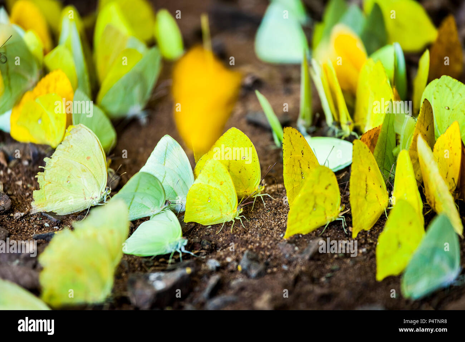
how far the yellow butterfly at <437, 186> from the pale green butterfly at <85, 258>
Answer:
~0.136 m
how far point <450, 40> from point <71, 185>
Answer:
~0.211 m
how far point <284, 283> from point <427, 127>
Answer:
~0.091 m
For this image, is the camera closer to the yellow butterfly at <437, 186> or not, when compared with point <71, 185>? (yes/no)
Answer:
yes
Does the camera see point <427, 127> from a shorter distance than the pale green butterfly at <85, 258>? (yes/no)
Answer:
no
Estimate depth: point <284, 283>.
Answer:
~0.229 m
